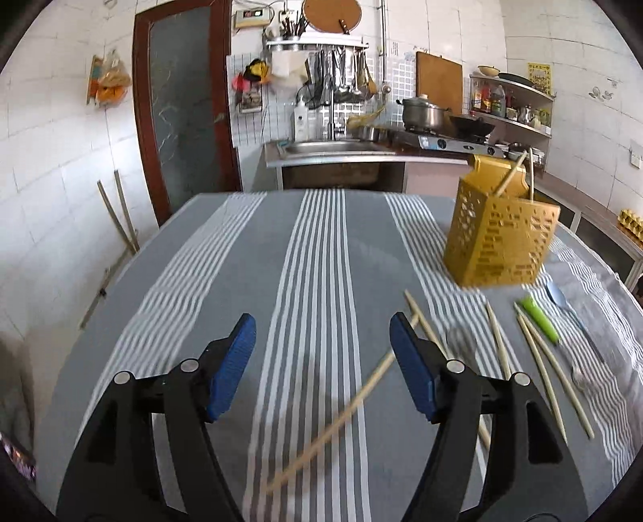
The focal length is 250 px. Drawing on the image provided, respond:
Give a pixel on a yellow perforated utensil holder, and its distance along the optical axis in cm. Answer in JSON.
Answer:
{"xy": [500, 237], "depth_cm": 24.6}

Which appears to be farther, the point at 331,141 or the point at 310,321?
the point at 331,141

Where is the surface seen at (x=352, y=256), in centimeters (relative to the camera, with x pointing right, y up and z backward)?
(4.3, 0.0, -34.6)

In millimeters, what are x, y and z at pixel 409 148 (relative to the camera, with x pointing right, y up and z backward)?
(452, 556, -1132)

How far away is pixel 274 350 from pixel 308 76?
1.402 meters

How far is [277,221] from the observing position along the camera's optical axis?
1.426 ft

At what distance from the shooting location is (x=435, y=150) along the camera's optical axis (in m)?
1.089

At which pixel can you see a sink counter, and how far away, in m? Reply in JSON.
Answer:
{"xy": [333, 156], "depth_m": 0.921}

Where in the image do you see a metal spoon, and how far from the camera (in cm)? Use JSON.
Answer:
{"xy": [461, 339], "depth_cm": 21.8}

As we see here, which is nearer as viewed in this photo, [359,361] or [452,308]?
[359,361]

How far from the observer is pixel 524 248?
0.819ft

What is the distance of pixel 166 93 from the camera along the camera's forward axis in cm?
101.9

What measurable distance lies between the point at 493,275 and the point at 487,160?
0.516 ft

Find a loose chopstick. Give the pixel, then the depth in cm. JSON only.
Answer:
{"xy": [344, 416], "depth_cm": 16.4}

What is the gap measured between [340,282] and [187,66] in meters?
1.549

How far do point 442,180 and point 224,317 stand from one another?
4.103ft

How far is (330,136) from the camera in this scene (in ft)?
4.343

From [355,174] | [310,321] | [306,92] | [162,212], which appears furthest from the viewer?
[162,212]

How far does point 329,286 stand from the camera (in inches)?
11.52

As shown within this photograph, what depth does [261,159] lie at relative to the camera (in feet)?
4.581

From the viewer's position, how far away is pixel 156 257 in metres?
0.335
